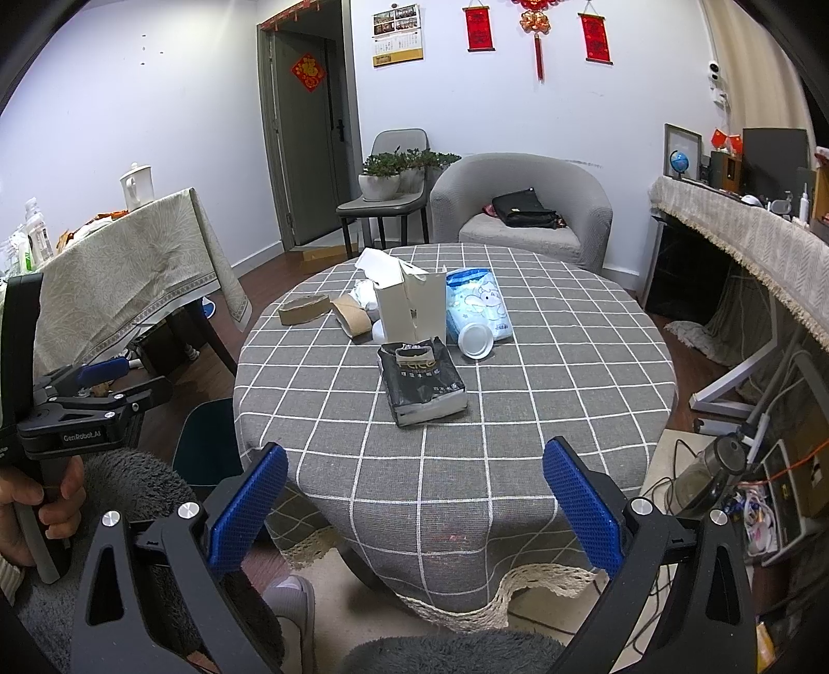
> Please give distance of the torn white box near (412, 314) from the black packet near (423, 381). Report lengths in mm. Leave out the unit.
61
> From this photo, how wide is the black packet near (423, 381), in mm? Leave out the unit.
53
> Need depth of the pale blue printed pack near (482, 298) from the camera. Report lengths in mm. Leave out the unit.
300
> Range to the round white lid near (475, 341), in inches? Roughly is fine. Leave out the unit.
11
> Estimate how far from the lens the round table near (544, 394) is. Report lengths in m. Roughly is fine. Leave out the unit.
0.23
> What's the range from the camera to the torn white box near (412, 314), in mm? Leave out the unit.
257
